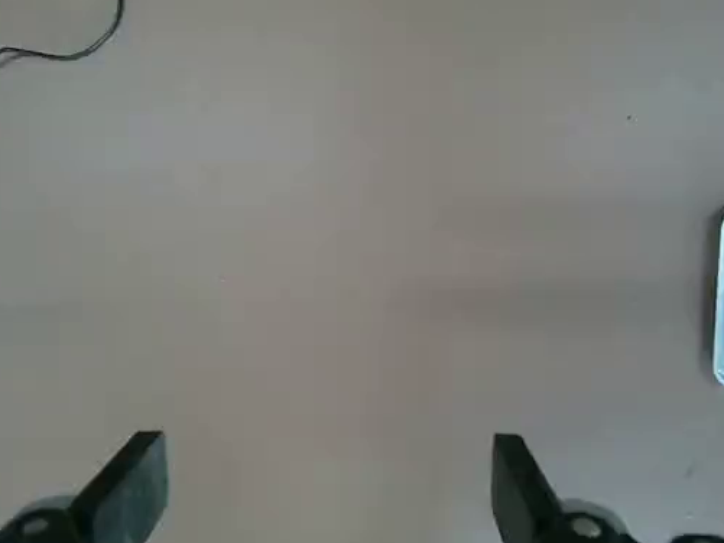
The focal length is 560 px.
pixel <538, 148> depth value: 57 cm
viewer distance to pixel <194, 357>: 62 cm
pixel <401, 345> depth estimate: 61 cm
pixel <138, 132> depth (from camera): 58 cm
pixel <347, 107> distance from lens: 57 cm
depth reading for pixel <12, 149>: 58 cm
